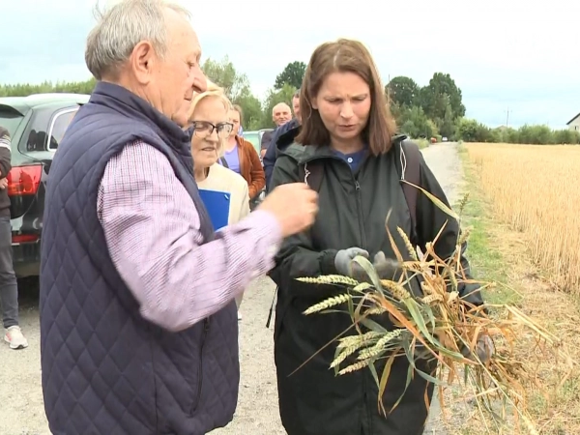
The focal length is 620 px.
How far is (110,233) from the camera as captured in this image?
4.11 feet

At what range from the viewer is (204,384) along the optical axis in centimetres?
148

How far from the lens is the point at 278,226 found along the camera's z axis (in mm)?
1354

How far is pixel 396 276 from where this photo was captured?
1.91 metres

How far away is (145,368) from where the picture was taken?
139cm

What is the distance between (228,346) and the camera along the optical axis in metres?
1.58

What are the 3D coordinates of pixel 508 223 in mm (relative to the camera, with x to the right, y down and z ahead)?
(3796, 109, 10733)

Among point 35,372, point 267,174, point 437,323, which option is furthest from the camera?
point 267,174

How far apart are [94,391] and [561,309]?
4.64 meters

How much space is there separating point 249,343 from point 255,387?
81cm

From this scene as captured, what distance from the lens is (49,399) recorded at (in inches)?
58.2

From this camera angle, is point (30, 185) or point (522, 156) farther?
point (522, 156)

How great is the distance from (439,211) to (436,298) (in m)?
0.47

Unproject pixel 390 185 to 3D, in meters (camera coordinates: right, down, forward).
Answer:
(0.33, -0.11, 2.03)

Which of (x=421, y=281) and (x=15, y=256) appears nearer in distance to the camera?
(x=421, y=281)

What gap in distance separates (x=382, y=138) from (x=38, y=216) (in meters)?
3.61

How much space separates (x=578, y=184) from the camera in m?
13.1

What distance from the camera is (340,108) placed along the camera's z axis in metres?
2.06

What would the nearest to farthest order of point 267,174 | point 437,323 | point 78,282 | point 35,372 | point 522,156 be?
point 78,282, point 437,323, point 35,372, point 267,174, point 522,156

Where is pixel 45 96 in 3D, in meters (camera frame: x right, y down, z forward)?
(-2.20, -1.09, 5.54)

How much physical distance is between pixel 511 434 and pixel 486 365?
135 cm

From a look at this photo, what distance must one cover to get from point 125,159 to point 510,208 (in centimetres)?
1115

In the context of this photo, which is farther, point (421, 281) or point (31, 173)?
point (31, 173)
